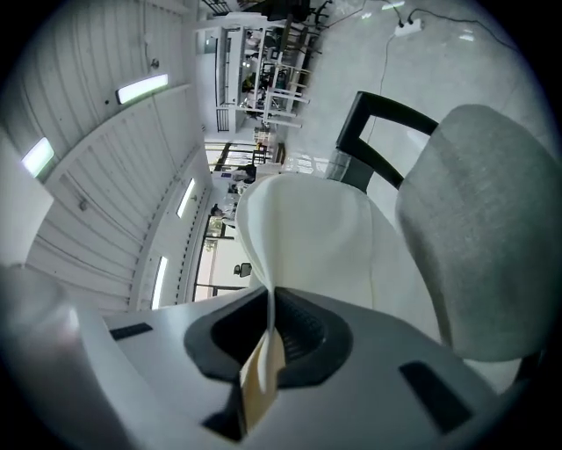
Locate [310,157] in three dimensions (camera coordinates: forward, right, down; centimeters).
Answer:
(177.3, 50.8, -98.2)

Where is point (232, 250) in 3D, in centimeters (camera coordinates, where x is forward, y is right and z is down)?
(410.3, -138.4, 82.2)

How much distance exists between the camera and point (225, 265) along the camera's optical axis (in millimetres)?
3840

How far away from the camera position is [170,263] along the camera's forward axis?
8.847ft

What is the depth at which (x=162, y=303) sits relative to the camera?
2.15 meters

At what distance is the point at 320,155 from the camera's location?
1483 millimetres

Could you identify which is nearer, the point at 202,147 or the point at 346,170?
the point at 346,170

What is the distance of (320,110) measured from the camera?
1415mm

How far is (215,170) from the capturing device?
206.06 inches

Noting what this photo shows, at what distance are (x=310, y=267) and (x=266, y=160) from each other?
19.630 feet

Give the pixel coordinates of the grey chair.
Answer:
[473,228]

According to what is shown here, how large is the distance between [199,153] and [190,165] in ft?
2.48

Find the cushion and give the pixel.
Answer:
[307,236]

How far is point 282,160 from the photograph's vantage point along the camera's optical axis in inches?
139.28

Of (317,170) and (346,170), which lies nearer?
(346,170)

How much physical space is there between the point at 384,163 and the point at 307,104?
8.382ft

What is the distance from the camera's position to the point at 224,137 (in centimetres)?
563.3

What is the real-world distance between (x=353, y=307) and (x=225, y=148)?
7255 mm

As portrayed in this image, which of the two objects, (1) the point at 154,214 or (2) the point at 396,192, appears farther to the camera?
(1) the point at 154,214
